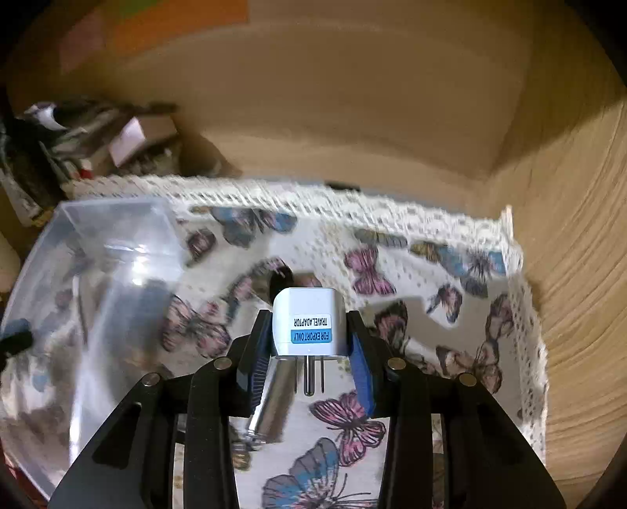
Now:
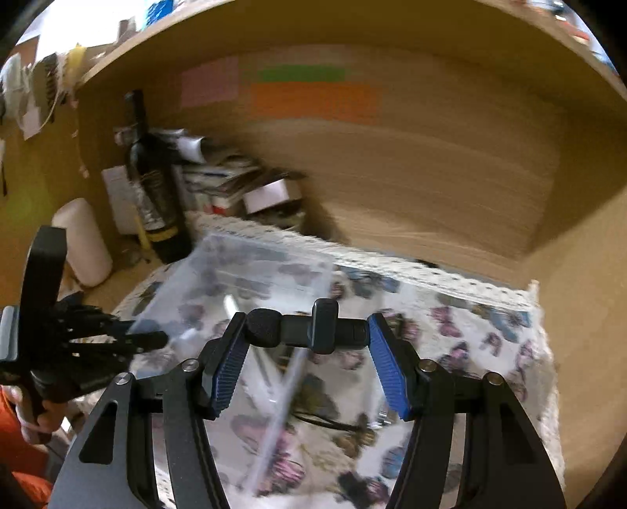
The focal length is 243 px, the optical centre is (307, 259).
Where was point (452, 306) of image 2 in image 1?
[378, 247]
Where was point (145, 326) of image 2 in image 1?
[10, 329]
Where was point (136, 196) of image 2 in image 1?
[13, 188]
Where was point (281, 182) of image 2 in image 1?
[137, 122]
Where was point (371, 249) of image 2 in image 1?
[271, 178]
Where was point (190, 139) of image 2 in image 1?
[45, 109]
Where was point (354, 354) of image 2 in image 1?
[214, 335]
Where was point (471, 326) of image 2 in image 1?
[411, 276]
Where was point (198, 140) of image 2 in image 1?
[50, 108]
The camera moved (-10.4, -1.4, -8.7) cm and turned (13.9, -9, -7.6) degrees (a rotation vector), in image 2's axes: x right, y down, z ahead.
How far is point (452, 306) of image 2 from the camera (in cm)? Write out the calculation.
Same point in image 1: (378, 247)
Lens distortion: too large to triangulate
Estimated depth ≈ 29.3 cm
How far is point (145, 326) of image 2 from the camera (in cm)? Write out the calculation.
Same point in image 1: (10, 329)
Lens distortion: too large to triangulate
Estimated depth ≈ 19.1 cm
